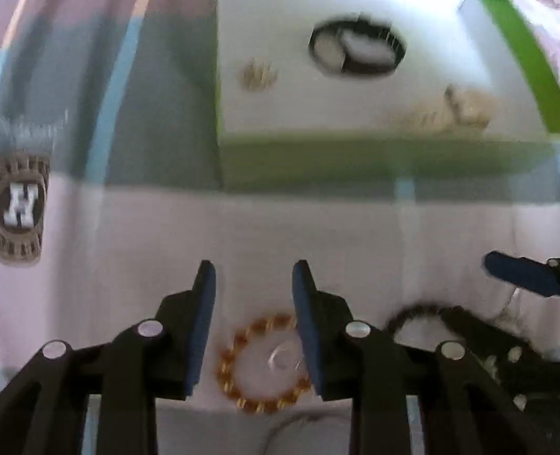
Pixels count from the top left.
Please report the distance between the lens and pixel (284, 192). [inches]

roughly 7.7in

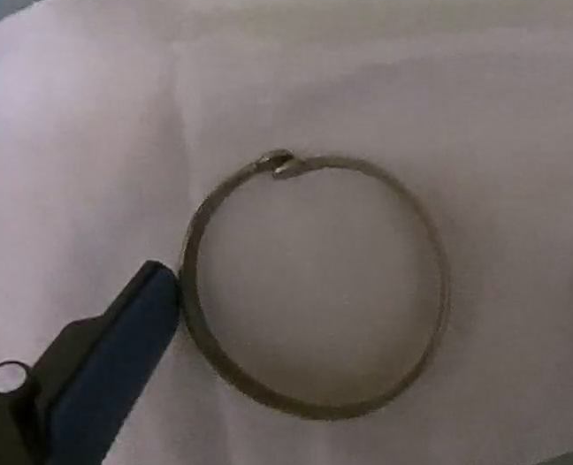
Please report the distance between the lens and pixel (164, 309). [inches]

roughly 4.6in

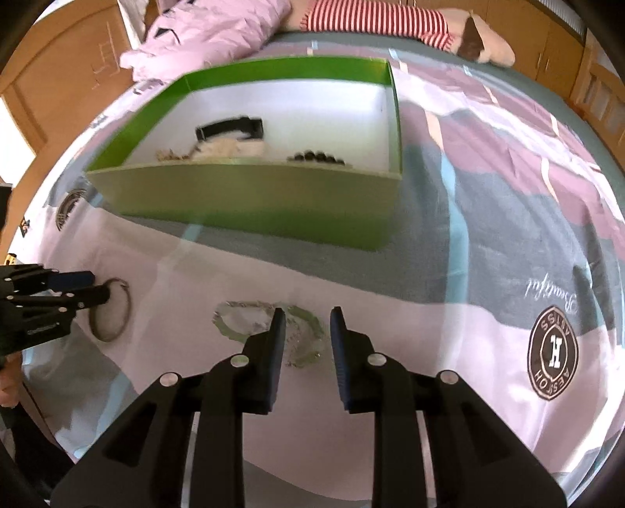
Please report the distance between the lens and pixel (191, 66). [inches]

roughly 14.0in

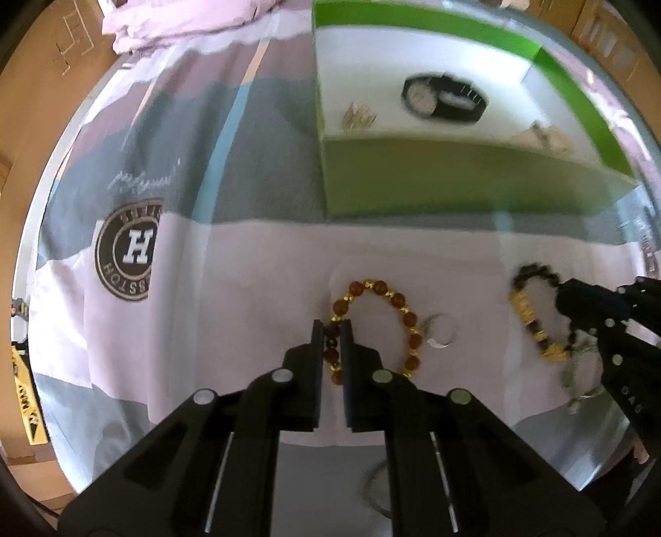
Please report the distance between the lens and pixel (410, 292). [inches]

roughly 5.4in

